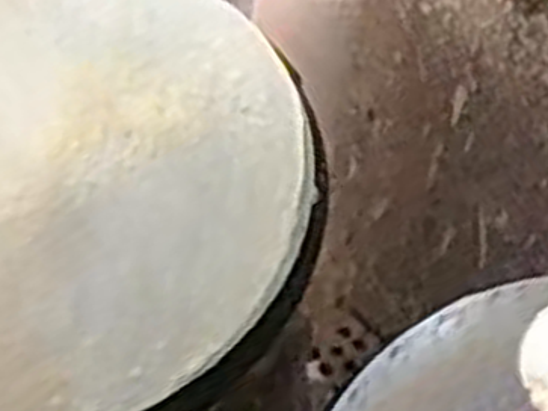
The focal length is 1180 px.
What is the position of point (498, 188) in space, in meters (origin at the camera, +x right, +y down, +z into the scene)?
(0.230, -0.018, 1.216)

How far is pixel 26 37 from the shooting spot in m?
0.865

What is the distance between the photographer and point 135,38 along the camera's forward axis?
2.830ft

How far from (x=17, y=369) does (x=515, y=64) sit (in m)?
0.572

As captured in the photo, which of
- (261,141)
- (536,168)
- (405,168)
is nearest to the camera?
(261,141)

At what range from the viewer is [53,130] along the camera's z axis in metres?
0.825

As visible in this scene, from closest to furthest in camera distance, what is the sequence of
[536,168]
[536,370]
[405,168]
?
[536,370]
[536,168]
[405,168]

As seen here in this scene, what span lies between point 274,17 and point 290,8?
34mm

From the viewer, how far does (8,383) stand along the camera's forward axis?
2.410 ft

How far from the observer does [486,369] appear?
2.376ft

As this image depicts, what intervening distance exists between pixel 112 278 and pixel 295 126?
6.69 inches

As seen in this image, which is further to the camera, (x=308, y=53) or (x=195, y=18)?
(x=308, y=53)

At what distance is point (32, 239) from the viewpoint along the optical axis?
30.73 inches

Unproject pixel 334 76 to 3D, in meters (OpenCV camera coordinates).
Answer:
(0.071, -0.151, 1.387)

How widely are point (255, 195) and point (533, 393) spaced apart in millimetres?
220

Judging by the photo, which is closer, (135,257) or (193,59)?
(135,257)

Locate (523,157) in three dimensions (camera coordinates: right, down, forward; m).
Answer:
(0.242, -0.046, 1.155)

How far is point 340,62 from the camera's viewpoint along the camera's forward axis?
1.371 m

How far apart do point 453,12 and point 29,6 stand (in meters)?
0.443

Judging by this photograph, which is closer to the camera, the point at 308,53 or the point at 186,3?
the point at 186,3

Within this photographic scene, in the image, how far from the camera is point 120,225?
2.569 ft

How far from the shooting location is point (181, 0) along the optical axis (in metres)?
0.882

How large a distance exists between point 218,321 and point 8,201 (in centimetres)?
17.1
